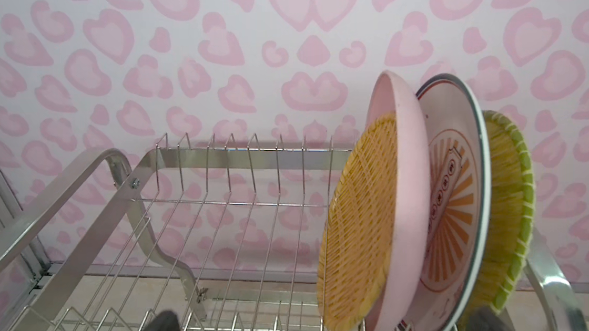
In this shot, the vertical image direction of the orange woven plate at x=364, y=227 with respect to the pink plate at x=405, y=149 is down.
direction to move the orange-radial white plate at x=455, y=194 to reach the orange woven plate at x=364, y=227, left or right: left
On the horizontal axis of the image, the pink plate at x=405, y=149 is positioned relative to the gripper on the right.
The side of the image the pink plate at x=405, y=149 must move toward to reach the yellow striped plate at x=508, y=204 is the right.
